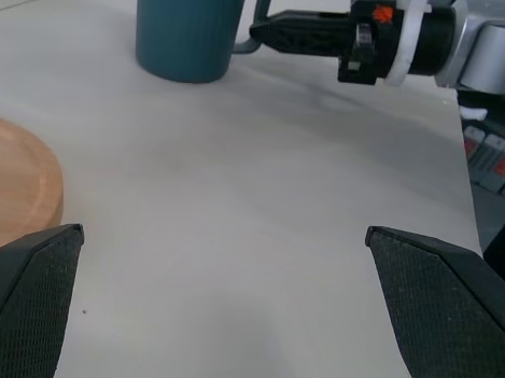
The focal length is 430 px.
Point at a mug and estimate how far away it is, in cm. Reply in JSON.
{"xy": [193, 7], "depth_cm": 26.8}
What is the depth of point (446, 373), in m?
0.073
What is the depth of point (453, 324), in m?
0.071
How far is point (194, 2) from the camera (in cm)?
26.6
